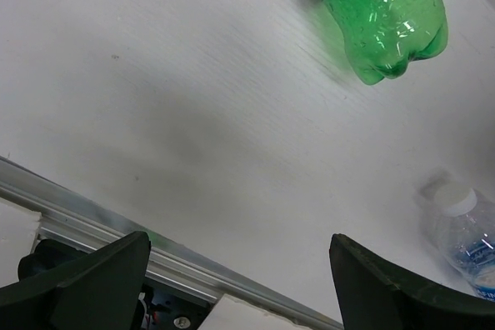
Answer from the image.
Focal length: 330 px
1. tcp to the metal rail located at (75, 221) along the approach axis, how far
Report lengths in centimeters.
roughly 12.1 cm
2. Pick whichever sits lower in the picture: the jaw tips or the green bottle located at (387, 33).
the jaw tips
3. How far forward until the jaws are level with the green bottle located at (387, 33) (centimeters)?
roughly 12.6 cm
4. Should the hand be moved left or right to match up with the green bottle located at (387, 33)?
right
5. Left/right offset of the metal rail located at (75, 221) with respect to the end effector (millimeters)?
181 mm left
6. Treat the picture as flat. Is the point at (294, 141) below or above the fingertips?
above
